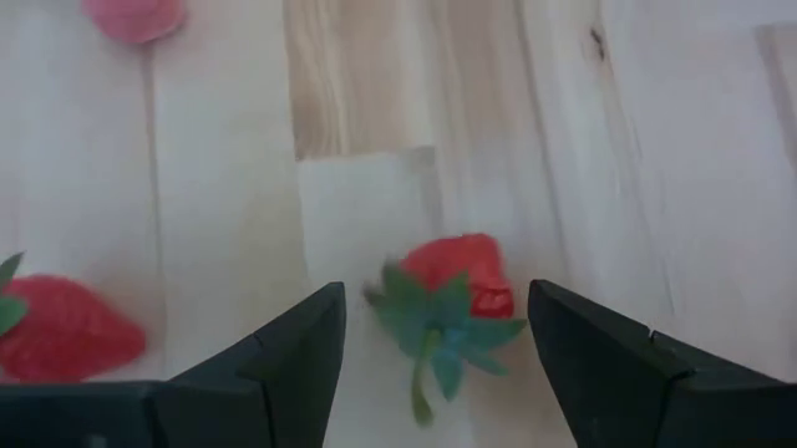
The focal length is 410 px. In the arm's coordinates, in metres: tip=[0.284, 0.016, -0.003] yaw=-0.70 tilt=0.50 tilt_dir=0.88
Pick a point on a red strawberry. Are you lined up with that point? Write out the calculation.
Red strawberry: at (451, 289)
Going straight down, the gripper lands at: (438, 294)
Gap right in the image ~ 0.004 m
Gap up in the image ~ 0.002 m
Image right, in the arm's axes = (cos(yaw), sin(yaw)) = (cos(-0.70), sin(-0.70)) = (0.765, -0.644)
Image up, in the arm's axes = (-sin(yaw), cos(yaw)) = (0.644, 0.765)
Move = gap right * image right + gap up * image up = 0.004 * (0.765, -0.644) + 0.002 * (0.644, 0.765) = (0.004, -0.001) m
Goal = tip + move = (0.284, 0.016) + (0.004, -0.001) = (0.288, 0.015) m
Length of the move = sqrt(0.004**2 + (-0.001)**2) = 0.004 m
Lined up (within 0.02 m)? 0.004 < 0.02, so yes
